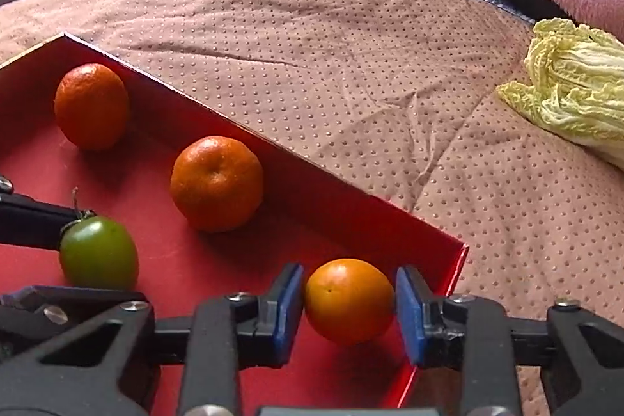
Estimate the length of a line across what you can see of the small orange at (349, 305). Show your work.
True size ≈ 2.7 cm
Endpoints: (349, 258), (349, 347)
Apparent size = 347 - 258 = 89 px
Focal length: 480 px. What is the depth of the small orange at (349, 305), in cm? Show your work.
Distance = focal length × true size / apparent size = 480 × 2.7 / 89 = 14.6 cm
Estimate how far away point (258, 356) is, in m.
0.096
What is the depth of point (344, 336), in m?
0.135
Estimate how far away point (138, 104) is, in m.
0.222
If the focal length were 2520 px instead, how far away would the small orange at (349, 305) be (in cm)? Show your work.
Distance = focal length × true size / apparent size = 2520 × 2.7 / 89 = 76.4 cm
